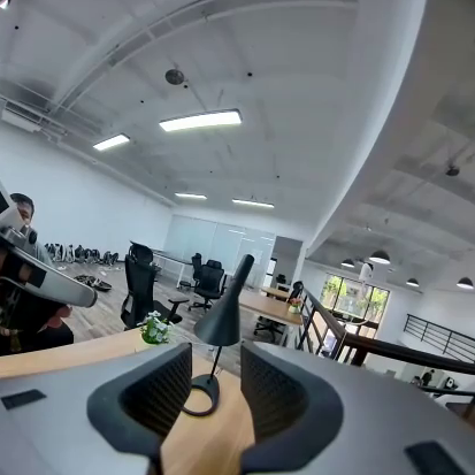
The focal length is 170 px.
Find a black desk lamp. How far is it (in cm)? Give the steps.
Position in the image: (219, 329)
Endpoints: (193, 330), (240, 338)
Size in the image = √((240 − 193)² + (338 − 330)²) = 48 px
True size ≈ 12.9 cm
Distance = focal length × true size ÷ size in the image = 170 × 12.9 ÷ 48 = 45.7 cm
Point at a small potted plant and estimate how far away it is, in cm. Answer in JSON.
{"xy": [154, 332], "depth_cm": 63.8}
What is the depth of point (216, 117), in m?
1.715
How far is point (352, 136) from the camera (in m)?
1.869
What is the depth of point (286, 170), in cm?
360.2
